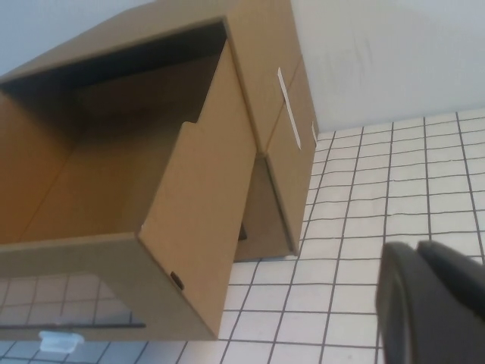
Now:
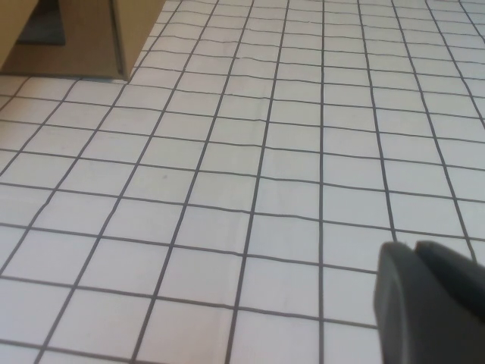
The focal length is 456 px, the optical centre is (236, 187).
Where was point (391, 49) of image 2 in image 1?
out of view
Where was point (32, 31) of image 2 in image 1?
hidden
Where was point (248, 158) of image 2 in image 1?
hidden
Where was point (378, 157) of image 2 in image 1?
out of view
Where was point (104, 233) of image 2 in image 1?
out of view
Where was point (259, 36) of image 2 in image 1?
[404, 186]
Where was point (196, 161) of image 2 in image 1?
[373, 337]
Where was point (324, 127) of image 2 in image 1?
out of view
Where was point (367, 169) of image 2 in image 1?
out of view
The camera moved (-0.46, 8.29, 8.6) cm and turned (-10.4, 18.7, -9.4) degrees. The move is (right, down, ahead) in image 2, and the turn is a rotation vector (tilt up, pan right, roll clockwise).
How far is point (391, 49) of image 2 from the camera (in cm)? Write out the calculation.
In image 1: out of view, so can't triangulate
Depth by eye: about 50.8 cm
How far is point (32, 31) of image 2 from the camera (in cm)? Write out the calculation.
In image 1: hidden, so can't triangulate
Depth by eye: about 42.2 cm
